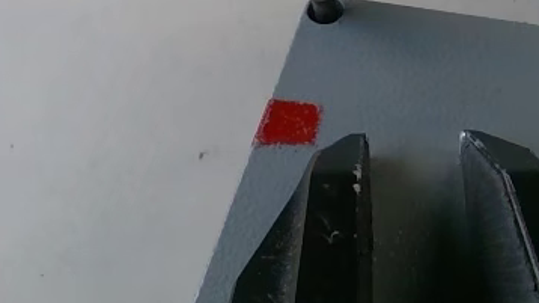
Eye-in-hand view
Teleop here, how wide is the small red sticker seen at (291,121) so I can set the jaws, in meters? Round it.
0.01 m
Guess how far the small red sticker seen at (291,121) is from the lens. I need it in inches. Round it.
4 in
